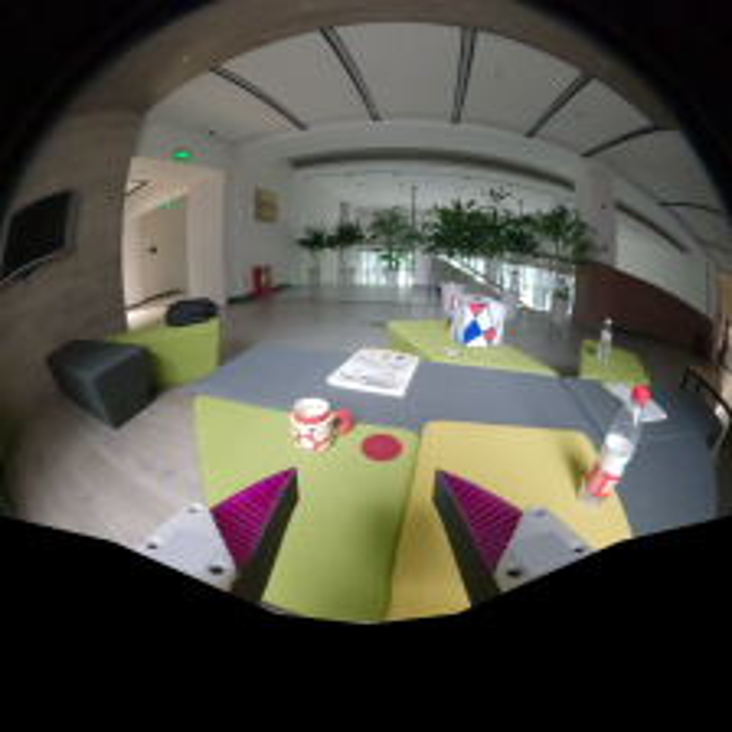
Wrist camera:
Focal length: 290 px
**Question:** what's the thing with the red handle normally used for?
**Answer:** It's a mug, used for drinking hot or cold drinks.

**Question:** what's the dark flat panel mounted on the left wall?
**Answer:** looks like a TV or display screen

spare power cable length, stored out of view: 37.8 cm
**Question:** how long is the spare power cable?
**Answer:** The spare power cable is 37.8 cm long.

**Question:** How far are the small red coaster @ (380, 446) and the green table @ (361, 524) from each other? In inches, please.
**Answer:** 8.5

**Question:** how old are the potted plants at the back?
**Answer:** can't tell from the photo

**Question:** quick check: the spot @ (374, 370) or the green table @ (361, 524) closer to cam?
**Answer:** green table

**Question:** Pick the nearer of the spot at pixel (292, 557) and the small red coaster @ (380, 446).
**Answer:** spot at pixel (292, 557)

